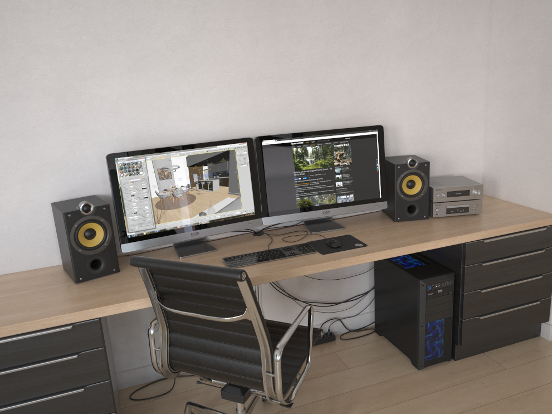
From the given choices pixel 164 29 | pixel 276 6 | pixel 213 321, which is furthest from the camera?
pixel 276 6

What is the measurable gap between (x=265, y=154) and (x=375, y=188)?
645 mm

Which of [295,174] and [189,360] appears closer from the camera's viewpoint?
[189,360]

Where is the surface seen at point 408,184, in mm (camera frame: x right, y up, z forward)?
(726, 126, 2713)

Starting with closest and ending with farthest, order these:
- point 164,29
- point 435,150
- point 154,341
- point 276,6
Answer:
point 154,341 → point 164,29 → point 276,6 → point 435,150

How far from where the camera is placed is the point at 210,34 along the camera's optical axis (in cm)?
241

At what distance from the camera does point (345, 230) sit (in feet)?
8.72

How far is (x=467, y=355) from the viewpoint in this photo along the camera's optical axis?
2.74 m

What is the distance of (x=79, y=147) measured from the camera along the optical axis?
2329mm

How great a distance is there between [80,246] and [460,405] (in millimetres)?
1916

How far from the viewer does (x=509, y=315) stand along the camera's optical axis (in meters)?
2.72

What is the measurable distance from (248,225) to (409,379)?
1165mm

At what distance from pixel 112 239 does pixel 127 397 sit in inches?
36.4

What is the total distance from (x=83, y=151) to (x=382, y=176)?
1.54 meters

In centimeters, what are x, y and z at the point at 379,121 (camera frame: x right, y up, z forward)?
(60, 49, 284)

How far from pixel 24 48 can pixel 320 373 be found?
2148 millimetres

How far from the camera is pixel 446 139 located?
9.93ft

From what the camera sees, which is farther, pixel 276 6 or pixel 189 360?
pixel 276 6

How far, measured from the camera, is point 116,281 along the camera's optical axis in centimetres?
217

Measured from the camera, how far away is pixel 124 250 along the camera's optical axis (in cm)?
231

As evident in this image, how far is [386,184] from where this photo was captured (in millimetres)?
2731

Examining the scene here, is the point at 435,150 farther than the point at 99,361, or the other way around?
the point at 435,150

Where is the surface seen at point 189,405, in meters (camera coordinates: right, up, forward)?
(-0.40, -0.92, 2.29)
